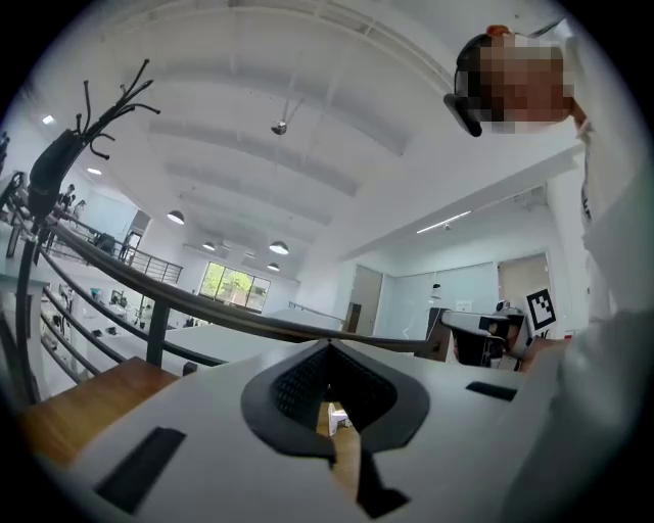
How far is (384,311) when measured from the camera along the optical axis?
3991 millimetres

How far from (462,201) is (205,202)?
661.3cm

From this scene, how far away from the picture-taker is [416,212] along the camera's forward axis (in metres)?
1.529

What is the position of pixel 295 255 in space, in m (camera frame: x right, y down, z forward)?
(-1.509, -0.310, 7.267)

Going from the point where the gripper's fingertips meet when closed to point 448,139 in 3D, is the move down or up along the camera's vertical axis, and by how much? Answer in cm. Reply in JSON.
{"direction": "up", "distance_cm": 148.1}

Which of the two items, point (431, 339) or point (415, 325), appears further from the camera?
point (415, 325)

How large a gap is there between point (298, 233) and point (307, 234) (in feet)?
1.054

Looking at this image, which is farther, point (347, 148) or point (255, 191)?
point (255, 191)

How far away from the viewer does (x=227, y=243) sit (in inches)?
238.44

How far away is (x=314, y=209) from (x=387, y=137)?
285.9cm

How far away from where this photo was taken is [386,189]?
2.252 metres

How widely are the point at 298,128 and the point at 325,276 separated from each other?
3532 millimetres

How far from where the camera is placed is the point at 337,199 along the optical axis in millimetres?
3846

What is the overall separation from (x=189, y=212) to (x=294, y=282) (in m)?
5.698

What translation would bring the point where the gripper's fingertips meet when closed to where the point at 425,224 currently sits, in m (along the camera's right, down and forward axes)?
(1.081, -0.478, 1.411)

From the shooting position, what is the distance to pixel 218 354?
62.81 inches

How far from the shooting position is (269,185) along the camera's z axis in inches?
147.83

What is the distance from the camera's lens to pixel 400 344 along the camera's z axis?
78.2 cm

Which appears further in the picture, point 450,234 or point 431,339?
point 450,234

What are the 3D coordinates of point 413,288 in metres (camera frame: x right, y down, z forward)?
(2.203, 0.674, 3.636)

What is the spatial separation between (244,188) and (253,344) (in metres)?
4.101

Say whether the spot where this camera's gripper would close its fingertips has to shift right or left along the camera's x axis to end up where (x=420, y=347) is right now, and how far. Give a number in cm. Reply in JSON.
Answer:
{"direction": "right", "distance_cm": 62.0}

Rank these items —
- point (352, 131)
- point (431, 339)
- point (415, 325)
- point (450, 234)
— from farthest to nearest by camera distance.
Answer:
point (415, 325) → point (450, 234) → point (352, 131) → point (431, 339)

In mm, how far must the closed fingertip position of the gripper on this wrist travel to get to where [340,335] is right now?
624

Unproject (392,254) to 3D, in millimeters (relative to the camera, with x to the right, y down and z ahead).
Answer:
(1954, -225, 4399)

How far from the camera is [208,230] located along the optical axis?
19.752 ft

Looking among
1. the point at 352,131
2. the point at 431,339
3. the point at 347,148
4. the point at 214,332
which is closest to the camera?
the point at 431,339
